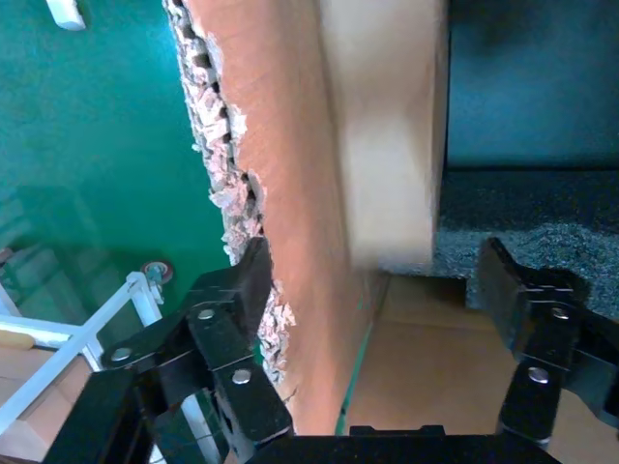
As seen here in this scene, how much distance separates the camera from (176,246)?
1.373 m

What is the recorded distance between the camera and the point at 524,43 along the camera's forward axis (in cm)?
29.1

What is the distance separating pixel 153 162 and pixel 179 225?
20.9 cm

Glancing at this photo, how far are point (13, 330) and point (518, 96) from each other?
1.281 m

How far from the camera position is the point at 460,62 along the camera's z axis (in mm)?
314

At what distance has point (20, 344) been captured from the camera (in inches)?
44.72

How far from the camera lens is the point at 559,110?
30.1 centimetres

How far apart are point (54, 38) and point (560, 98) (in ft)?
3.866

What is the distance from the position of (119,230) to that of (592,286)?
140.2cm

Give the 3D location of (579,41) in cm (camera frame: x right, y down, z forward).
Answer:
(18.5, -13.1, 27.5)

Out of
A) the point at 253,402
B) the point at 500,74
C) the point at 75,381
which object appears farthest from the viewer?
the point at 75,381

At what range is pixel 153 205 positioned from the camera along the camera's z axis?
129.8 centimetres

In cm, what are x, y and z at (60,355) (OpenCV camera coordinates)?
(-59.7, 29.7, 104.9)

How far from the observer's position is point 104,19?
100.4 centimetres

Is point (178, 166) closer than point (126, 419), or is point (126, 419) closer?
point (126, 419)

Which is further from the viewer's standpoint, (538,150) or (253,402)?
(538,150)

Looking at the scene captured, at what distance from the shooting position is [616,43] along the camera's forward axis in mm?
267

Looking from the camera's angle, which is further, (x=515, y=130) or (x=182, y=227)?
(x=182, y=227)

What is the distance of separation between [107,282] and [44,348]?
50.6cm

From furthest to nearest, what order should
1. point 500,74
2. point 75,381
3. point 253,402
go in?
point 75,381 > point 500,74 > point 253,402

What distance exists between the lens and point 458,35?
0.306 metres

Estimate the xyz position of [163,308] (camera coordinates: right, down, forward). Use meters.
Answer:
(-0.494, 0.263, 1.472)

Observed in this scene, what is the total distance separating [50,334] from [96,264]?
0.502 metres
